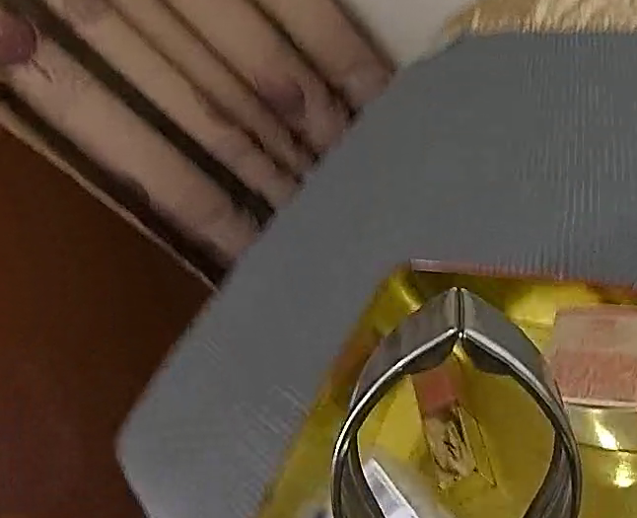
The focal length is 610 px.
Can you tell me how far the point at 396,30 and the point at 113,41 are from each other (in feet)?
1.19

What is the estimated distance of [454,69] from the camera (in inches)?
18.89

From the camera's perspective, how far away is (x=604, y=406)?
172 millimetres

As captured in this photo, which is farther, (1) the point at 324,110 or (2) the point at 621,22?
(1) the point at 324,110

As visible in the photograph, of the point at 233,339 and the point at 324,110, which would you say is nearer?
the point at 233,339

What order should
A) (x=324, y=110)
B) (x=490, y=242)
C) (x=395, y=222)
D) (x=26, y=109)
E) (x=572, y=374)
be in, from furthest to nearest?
(x=324, y=110) → (x=26, y=109) → (x=395, y=222) → (x=490, y=242) → (x=572, y=374)

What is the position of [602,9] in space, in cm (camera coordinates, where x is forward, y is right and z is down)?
(40.3, 19.9, -20.1)

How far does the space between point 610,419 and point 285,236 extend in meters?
0.34

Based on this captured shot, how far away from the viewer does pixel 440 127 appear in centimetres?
43.4

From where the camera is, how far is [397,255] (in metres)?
0.37

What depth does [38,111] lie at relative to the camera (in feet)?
2.25

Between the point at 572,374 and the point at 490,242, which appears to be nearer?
the point at 572,374

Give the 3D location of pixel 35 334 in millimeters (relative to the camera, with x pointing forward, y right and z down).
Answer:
(816, -416, 86)

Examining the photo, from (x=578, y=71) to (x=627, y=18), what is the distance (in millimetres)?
67

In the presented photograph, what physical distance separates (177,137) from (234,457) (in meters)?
0.51

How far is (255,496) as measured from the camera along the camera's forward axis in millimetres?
324

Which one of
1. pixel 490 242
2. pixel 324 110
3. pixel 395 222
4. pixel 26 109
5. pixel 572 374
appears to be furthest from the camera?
pixel 324 110

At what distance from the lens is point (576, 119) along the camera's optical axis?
0.34 meters

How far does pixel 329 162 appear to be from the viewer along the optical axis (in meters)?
0.52

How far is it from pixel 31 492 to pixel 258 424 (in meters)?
0.68

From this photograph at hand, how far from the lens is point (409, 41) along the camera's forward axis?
78.3cm

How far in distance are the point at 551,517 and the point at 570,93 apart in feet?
1.09

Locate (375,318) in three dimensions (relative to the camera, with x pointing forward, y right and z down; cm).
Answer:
(29.2, 2.7, 2.8)
